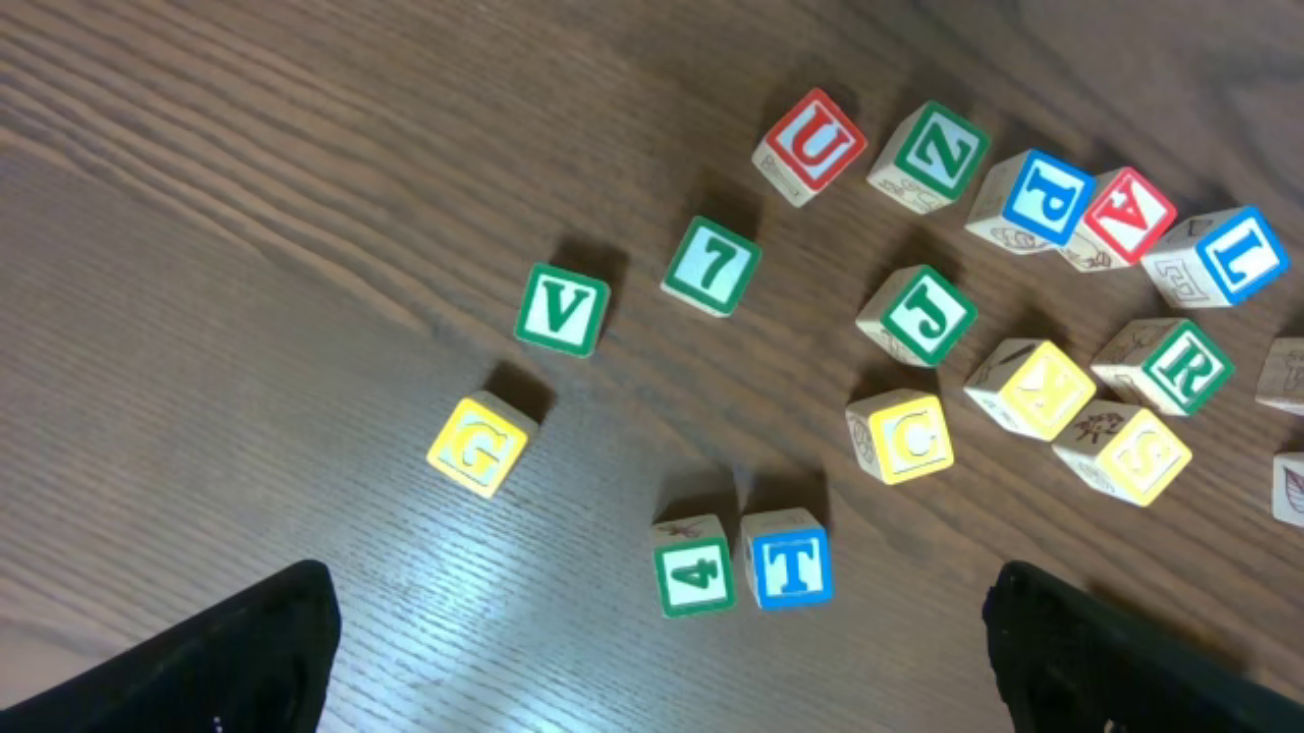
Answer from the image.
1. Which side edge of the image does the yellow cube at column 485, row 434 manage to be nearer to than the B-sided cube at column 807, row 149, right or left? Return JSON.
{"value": "left"}
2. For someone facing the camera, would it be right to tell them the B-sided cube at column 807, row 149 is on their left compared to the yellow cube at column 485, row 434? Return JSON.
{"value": "yes"}
